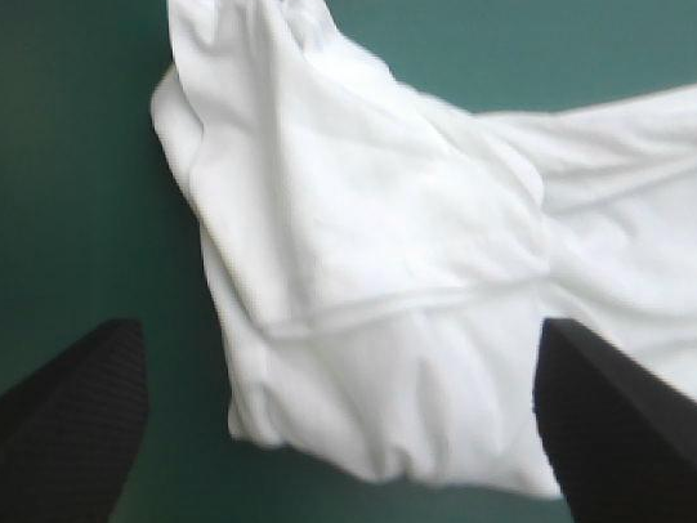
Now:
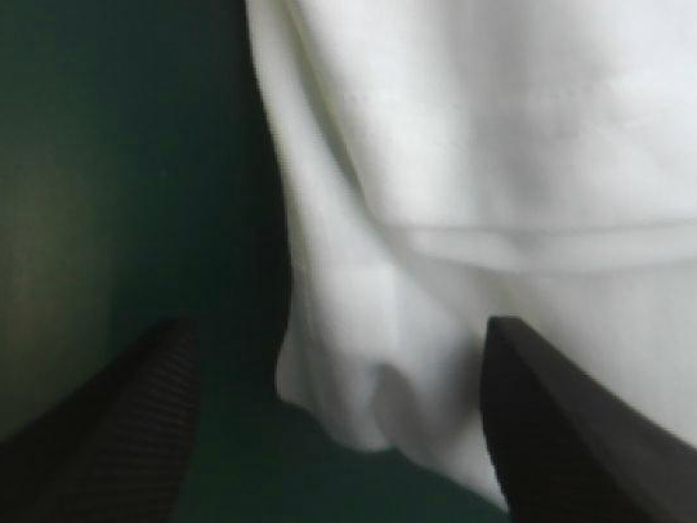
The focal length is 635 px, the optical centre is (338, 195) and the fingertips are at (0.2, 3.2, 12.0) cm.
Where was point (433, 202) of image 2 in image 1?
[276, 313]
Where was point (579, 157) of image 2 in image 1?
[317, 287]
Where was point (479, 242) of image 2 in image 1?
[295, 327]
